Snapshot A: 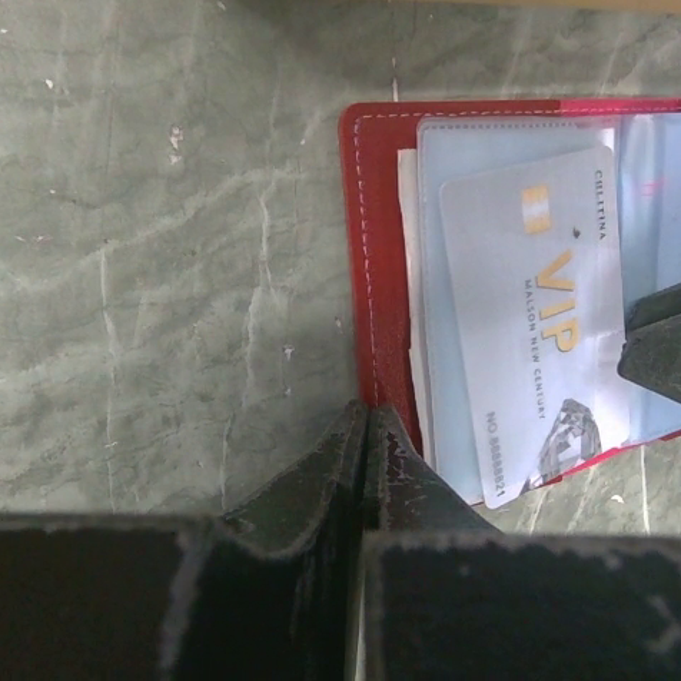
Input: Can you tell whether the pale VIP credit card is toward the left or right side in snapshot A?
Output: Right
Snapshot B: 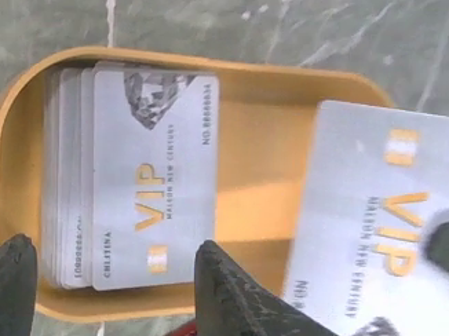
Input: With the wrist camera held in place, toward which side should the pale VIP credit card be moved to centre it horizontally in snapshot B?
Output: Right
